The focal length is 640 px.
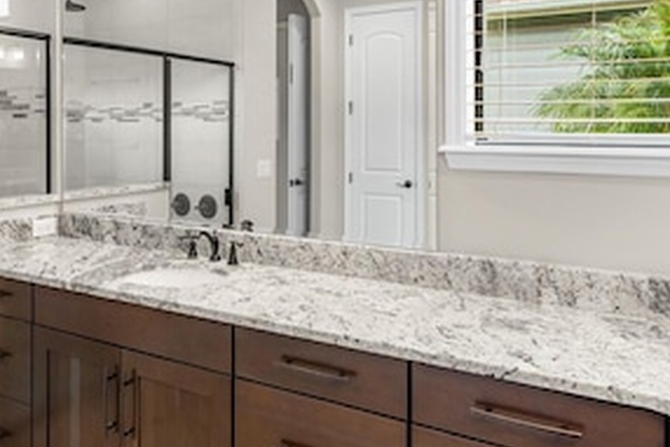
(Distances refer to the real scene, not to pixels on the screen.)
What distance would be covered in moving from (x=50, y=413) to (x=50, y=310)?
36 centimetres

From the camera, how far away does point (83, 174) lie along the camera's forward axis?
294cm

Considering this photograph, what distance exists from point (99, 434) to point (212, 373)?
572 millimetres

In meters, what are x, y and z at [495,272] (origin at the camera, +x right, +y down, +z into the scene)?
(0.47, 0.13, 2.01)

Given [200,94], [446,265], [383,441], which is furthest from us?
[200,94]

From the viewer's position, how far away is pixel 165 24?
103 inches

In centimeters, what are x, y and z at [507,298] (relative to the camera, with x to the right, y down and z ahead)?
(50, 21, 200)

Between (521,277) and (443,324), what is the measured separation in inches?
14.3

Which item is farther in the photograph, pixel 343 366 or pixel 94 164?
pixel 94 164

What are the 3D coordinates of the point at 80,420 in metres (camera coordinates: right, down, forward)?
(-0.86, 0.65, 2.24)

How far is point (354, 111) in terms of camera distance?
7.15 feet

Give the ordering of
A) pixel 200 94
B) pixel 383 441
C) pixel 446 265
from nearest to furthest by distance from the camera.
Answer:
pixel 383 441, pixel 446 265, pixel 200 94

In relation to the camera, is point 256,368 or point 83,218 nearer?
point 256,368

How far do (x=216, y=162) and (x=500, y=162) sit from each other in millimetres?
1150

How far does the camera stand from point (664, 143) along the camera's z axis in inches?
70.7

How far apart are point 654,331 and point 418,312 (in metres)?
0.59

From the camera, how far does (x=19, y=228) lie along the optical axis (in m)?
2.82

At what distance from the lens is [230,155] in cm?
252

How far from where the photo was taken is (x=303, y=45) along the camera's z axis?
225 cm

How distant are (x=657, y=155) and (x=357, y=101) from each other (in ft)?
2.98

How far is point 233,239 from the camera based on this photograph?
2.52 meters

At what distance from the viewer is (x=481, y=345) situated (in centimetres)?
160
